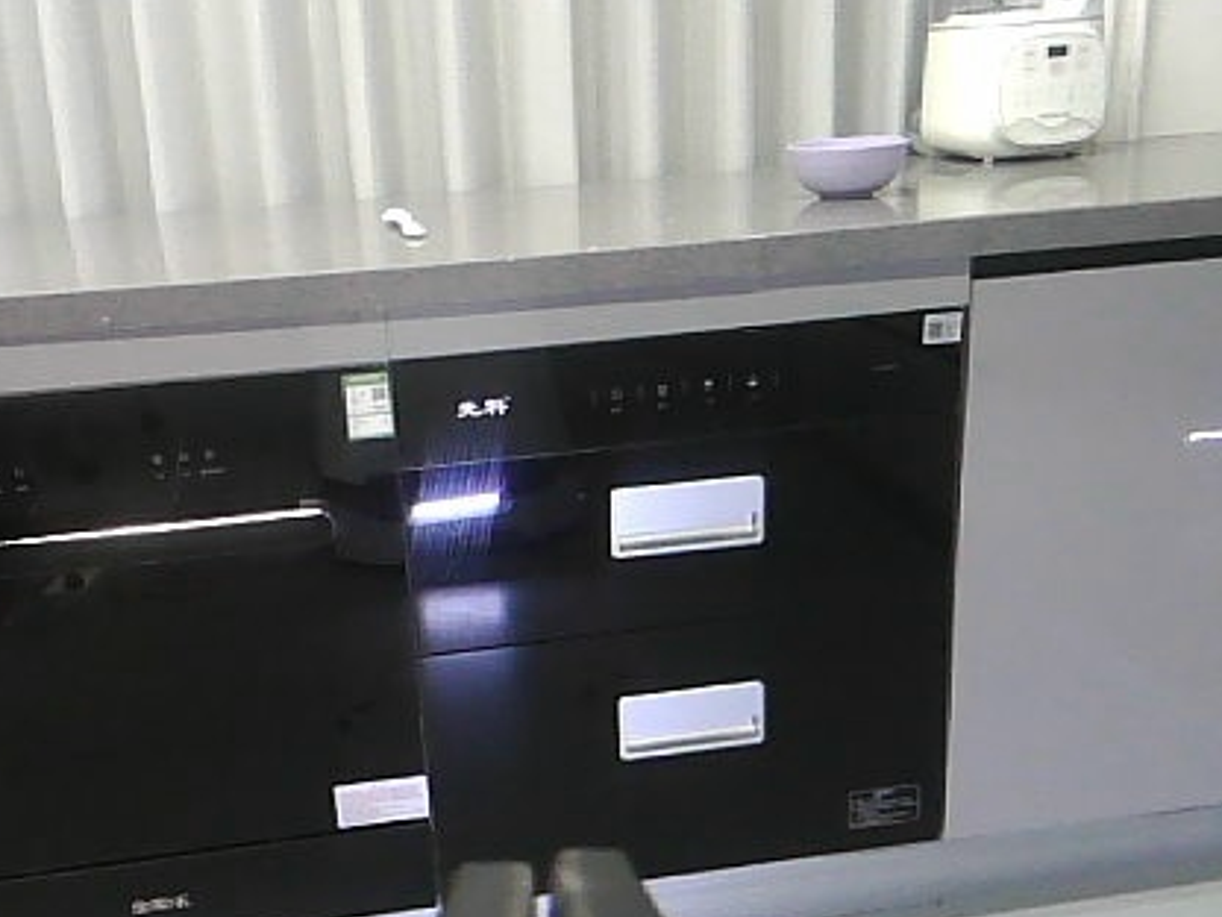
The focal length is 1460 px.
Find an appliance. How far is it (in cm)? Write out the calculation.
Location: (1017, 39)
Edge pixels: (926, 51), (1105, 51)
Apparent span = 1105 − 926 = 179 px
True span ≈ 21.8 cm
Distance = focal length × true span ÷ apparent span = 1460 × 21.8 ÷ 179 = 177.8 cm
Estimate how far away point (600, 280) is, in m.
1.40
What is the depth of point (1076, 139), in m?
1.86
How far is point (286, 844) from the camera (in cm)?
157.5
